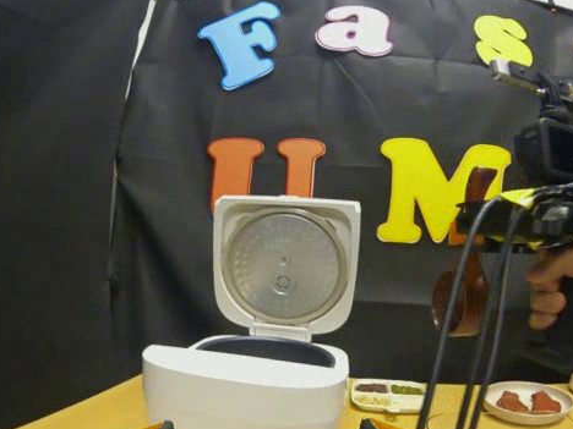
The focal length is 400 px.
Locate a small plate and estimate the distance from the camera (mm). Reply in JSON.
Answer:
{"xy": [528, 402], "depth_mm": 555}

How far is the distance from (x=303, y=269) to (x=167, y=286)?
0.560 meters

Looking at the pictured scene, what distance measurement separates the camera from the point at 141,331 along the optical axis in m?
1.001

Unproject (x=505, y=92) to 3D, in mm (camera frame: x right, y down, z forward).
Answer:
(607, -411, 933)

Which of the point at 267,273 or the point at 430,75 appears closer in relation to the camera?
the point at 267,273

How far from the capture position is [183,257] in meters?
1.005

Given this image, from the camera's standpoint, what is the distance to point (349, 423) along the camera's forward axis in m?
0.538

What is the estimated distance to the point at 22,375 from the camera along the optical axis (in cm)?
71.5

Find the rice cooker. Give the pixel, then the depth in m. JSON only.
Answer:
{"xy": [246, 411], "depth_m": 0.317}

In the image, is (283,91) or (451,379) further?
(283,91)

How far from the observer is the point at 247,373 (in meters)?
0.334

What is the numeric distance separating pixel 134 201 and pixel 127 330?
41.8 cm

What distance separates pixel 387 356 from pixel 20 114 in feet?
3.722

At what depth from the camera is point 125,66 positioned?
1060 millimetres

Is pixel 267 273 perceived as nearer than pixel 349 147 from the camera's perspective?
Yes

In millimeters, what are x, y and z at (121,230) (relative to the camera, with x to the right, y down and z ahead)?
(-462, 41, 1031)

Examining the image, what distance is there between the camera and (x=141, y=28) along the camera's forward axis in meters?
1.110

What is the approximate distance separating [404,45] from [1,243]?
1.190m

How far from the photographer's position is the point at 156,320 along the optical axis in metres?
0.998
